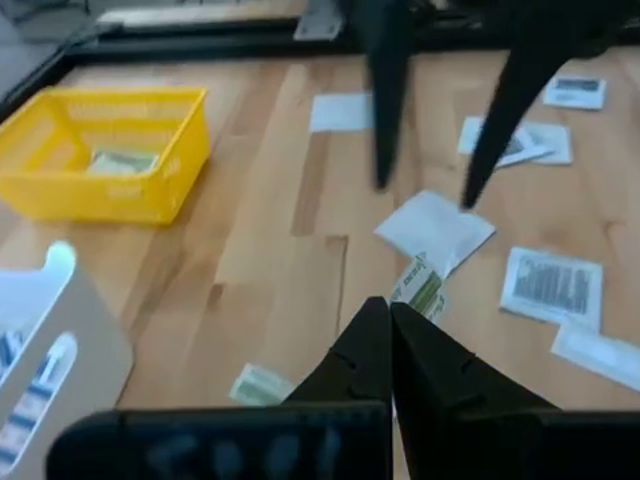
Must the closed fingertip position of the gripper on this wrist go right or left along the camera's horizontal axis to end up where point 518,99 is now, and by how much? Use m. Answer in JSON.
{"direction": "right", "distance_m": 0.035}

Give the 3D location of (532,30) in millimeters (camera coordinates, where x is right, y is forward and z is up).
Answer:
(56, 109, 55)

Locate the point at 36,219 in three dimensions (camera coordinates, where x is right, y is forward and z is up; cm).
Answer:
(-22.4, 35.9, 1.6)

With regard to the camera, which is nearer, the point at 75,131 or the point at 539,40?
the point at 539,40

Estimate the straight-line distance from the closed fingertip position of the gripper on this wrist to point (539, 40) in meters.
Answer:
0.083

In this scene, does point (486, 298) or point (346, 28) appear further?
point (346, 28)

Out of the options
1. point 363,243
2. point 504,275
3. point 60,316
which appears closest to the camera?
point 60,316

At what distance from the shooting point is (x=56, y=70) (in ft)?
1.710

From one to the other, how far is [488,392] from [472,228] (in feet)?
0.818

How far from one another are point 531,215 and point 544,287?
65mm

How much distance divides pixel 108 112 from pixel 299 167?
17.2 cm

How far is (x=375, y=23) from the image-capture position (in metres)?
0.119

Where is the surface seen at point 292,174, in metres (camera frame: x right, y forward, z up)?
(-0.022, 0.360, 0.054)

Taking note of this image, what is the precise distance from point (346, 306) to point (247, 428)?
23.2 cm

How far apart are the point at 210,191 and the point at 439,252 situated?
190mm

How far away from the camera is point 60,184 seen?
0.307m

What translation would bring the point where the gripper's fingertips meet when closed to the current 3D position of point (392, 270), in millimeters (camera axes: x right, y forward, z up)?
(29, 172, 0)

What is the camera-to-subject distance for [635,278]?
0.250 metres

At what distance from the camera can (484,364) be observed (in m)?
0.070

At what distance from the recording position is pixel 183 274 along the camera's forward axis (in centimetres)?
30.1

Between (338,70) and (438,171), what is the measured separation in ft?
0.657

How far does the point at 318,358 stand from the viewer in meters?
0.245

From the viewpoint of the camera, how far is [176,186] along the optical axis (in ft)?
1.083

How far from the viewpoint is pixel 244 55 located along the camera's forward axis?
20.31 inches

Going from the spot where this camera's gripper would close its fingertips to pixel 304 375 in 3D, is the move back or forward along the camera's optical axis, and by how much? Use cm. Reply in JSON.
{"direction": "forward", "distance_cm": 13.1}

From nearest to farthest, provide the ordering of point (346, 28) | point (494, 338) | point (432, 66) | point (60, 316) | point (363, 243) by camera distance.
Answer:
point (60, 316)
point (494, 338)
point (363, 243)
point (432, 66)
point (346, 28)

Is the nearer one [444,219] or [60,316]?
[60,316]
